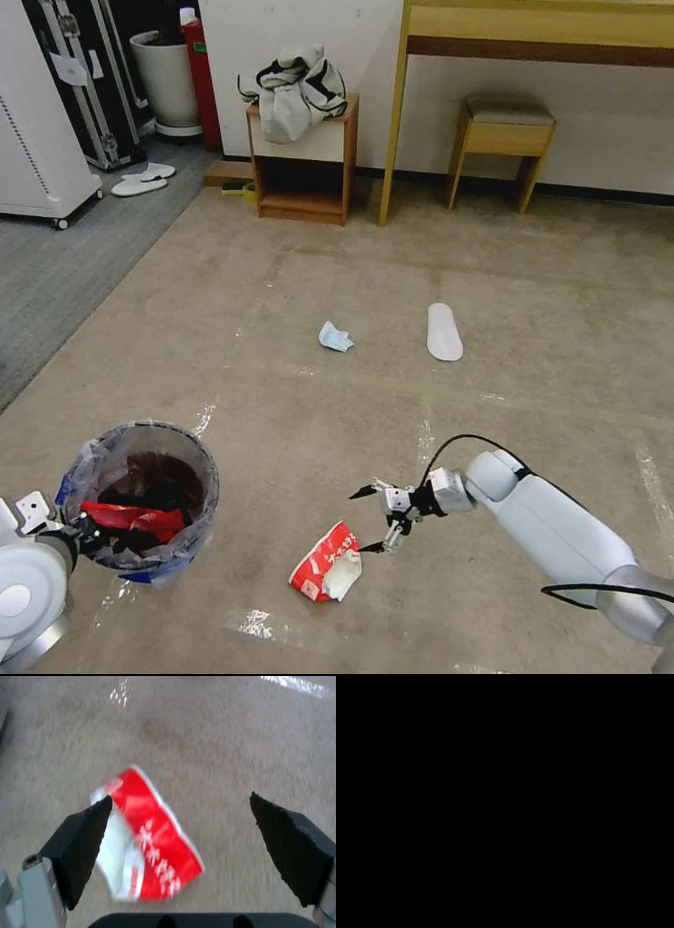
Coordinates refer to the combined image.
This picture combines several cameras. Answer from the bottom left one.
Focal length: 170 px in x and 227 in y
1. For this image, determine the depth of the red-and-white carton @ (154, 843). Tell me briefly.
8 inches.
2. Does the camera see the surface at (270, 833) at a greater distance than the surface at (89, 692)? True or false?
False
3. Give the depth of the surface at (114, 746) relative to the camera. Tell me briefly.
11 inches, roughly.
4. the surface at (277, 814) further than 2 inches from cam
True or false?
True
5. How distant is the red-and-white carton @ (154, 843) from the surface at (89, 692)? Tell me briefly.
They're about 11 inches apart.
6. Please identify which of the surface at (116, 688) and the surface at (98, 737) is nearest the camera. Tell me briefly.
It looks like the surface at (98, 737) is nearer.
